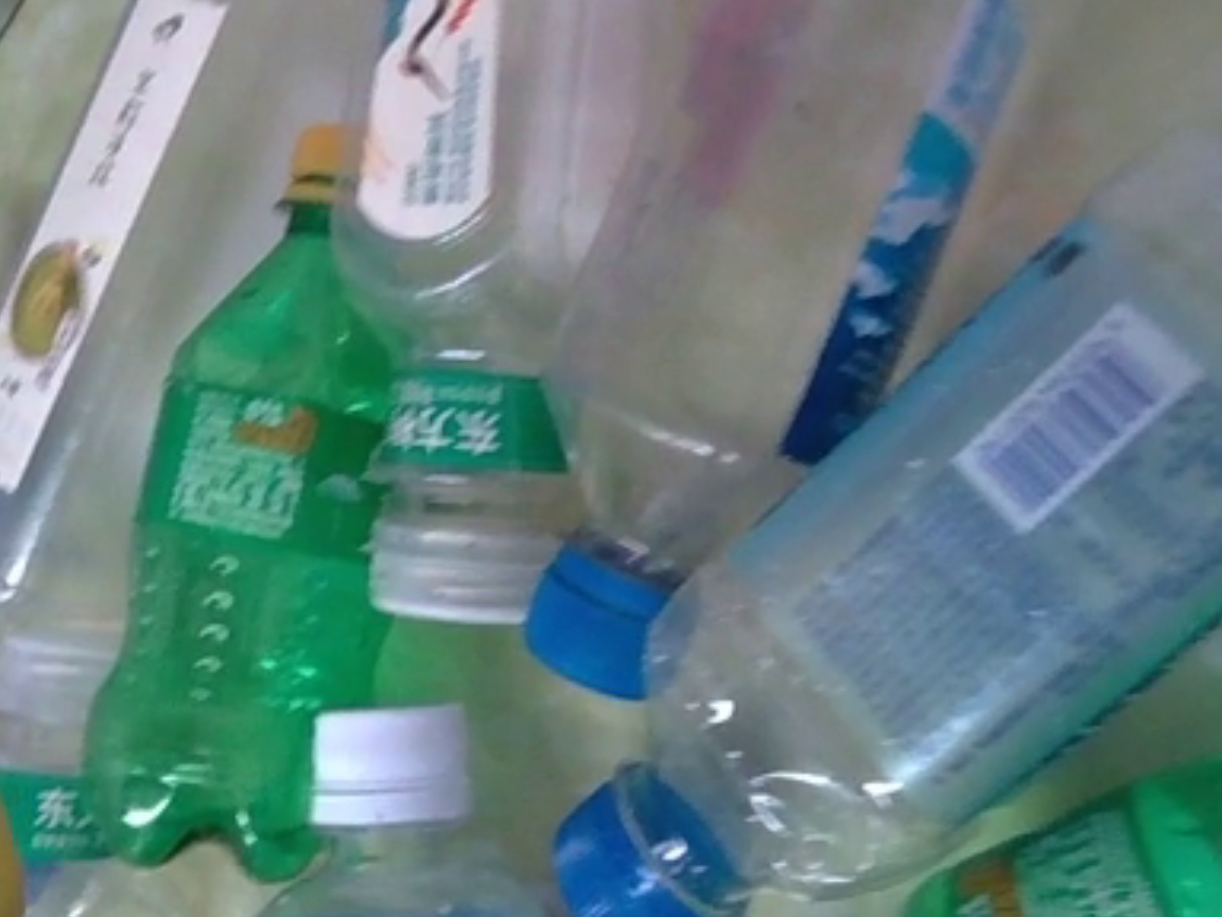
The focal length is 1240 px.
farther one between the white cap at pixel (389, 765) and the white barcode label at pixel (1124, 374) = the white cap
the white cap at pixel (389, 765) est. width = 2.0 centimetres
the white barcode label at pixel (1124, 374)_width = 1.5 centimetres
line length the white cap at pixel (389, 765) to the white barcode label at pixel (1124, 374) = 15.1 centimetres
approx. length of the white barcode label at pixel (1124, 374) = 3.3 centimetres
